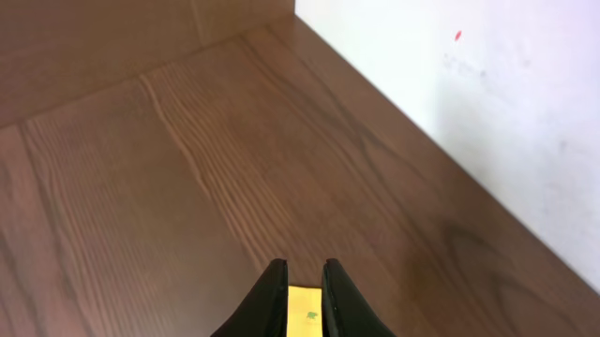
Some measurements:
The surface at <373, 69> is at a depth of 54.8 cm.
The depth gap between the surface at <150, 173> and the farther surface at <209, 78> is 10.3 cm.
From the viewpoint of this photo, the surface at <145, 86> is 53.6 cm away.
The distance from the camera to the surface at <430, 91> is 46.6 cm.
